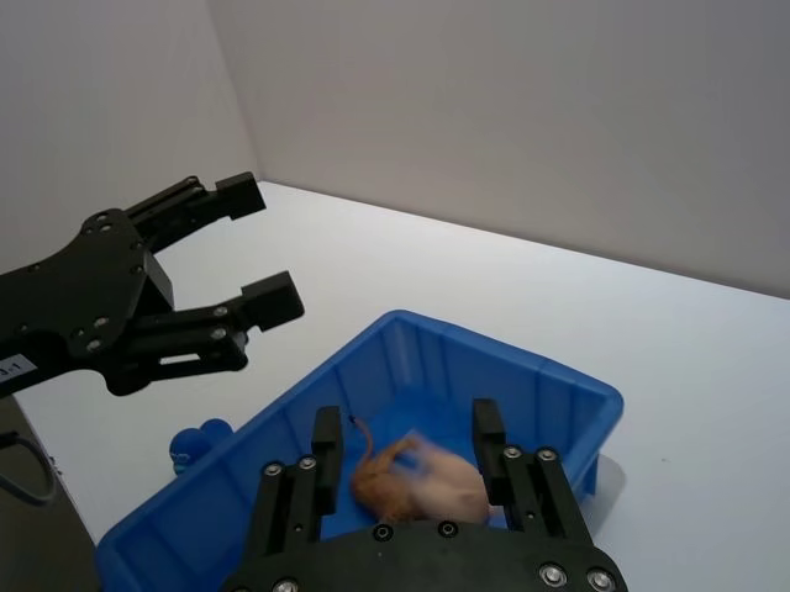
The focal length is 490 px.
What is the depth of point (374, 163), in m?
0.68
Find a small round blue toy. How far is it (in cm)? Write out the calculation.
Pixel: (190, 444)
Edge pixels: (171, 459), (221, 421)
Apparent size = sqrt((221 - 171)**2 + (459 - 421)**2) = 63 px
Real size ~ 4.5 cm
Distance = focal length * real size / apparent size = 490 * 4.5 / 63 = 35.0 cm
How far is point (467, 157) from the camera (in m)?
0.57
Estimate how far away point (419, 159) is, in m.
0.62
